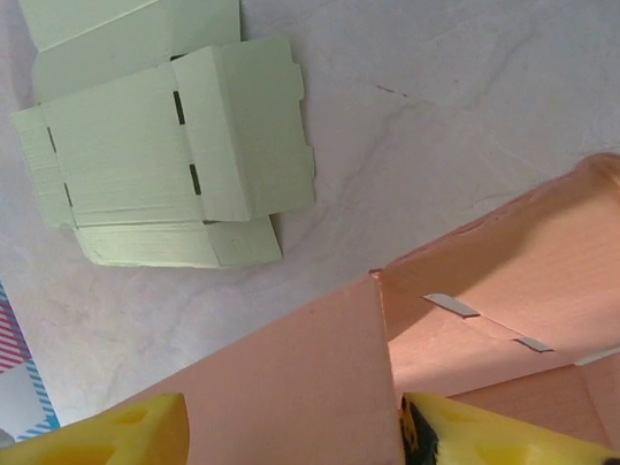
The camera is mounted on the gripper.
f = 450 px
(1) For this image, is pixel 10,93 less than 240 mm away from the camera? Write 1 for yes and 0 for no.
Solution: 0
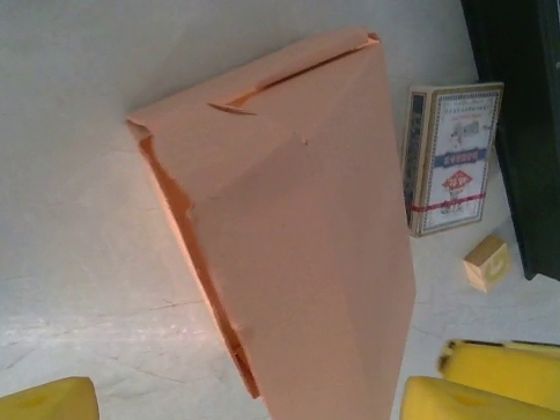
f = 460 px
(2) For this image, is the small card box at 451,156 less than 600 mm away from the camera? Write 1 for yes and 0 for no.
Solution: 1
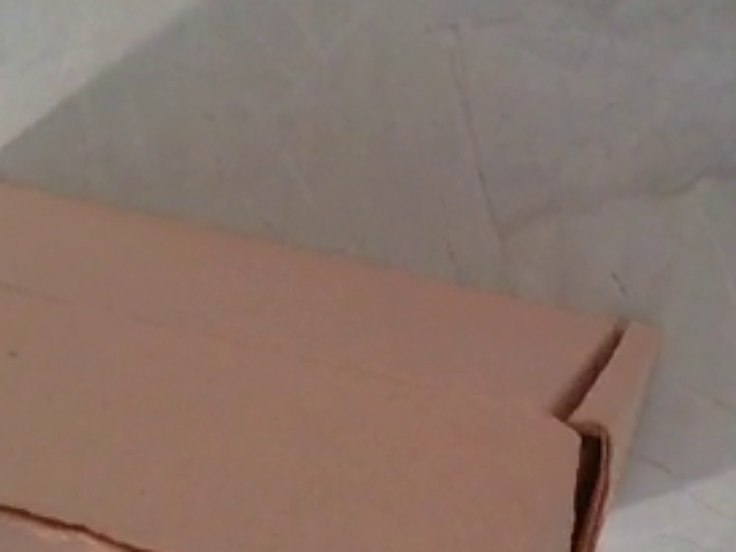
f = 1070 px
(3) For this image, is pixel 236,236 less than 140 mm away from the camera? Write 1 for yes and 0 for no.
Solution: 0
